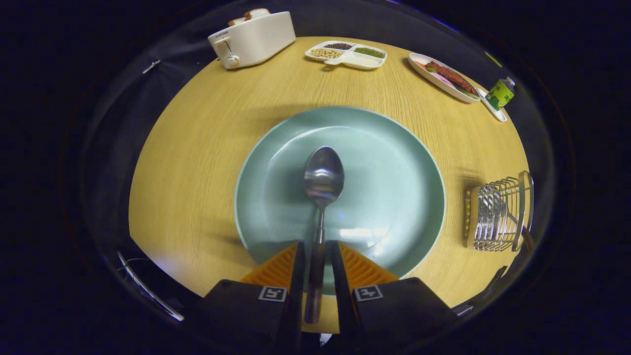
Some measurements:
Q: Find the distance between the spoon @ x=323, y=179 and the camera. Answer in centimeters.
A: 14.4 centimeters
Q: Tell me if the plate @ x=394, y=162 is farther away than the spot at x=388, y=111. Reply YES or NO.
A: NO
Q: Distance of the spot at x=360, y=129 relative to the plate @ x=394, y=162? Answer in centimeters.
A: 5.6 centimeters
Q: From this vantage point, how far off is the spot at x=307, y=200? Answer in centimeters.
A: 15.2 centimeters
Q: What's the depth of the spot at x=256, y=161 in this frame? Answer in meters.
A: 0.144 meters
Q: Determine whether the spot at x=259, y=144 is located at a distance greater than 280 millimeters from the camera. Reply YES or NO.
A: NO
